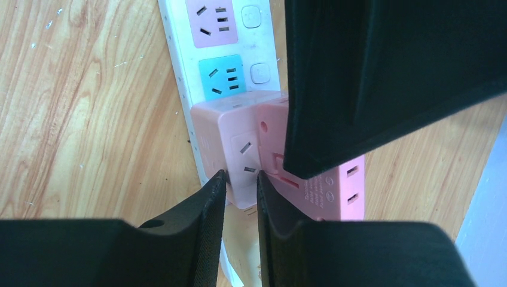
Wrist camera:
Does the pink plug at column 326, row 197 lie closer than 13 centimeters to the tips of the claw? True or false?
True.

